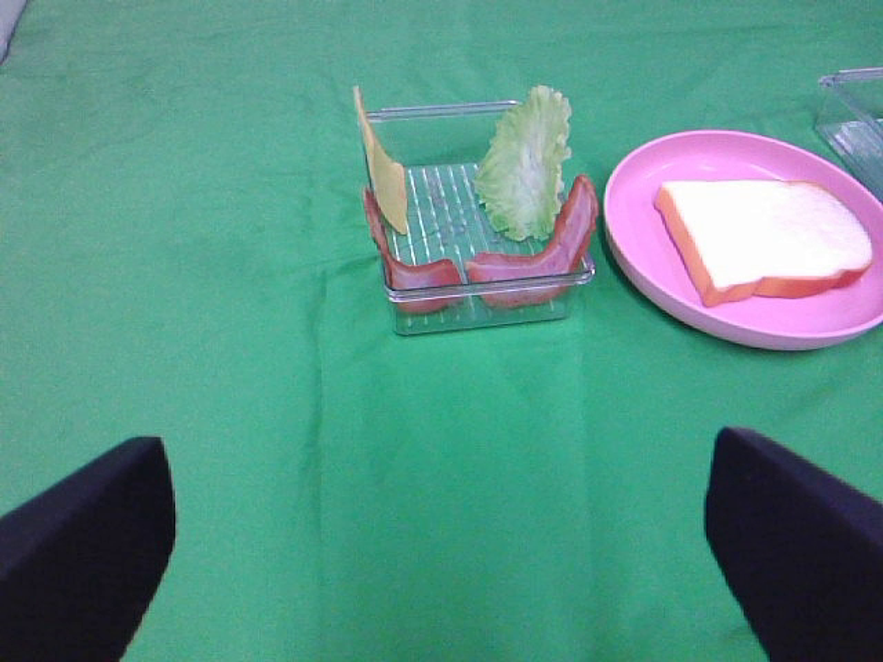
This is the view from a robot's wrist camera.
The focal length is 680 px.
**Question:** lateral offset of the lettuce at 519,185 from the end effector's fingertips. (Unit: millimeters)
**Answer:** right by 64 millimeters

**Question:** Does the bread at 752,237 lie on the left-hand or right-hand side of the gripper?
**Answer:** right

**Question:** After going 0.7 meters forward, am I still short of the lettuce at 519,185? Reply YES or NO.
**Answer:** NO

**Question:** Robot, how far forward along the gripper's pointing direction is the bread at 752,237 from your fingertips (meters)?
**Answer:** 0.362 meters

